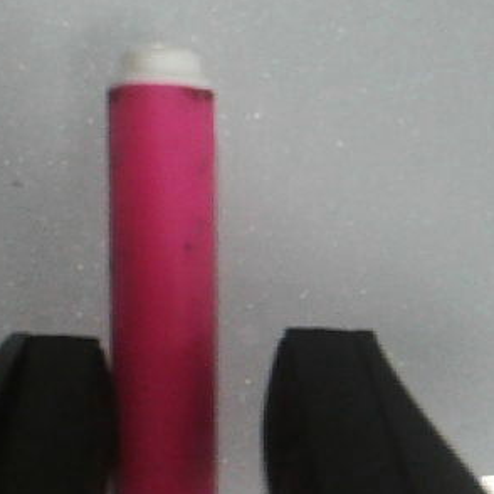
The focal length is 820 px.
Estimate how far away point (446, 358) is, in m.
0.13
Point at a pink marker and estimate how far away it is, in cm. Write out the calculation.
Location: (163, 229)
Opposite edges: (113, 348), (216, 347)
Size in the image = √((216 - 113)² + (348 - 347)²) = 103 px
Real size ≈ 1.4 cm
Distance from the camera = focal length × real size / size in the image = 820 × 1.4 / 103 = 11.1 cm
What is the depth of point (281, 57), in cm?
13.0
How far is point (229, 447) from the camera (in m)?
0.13
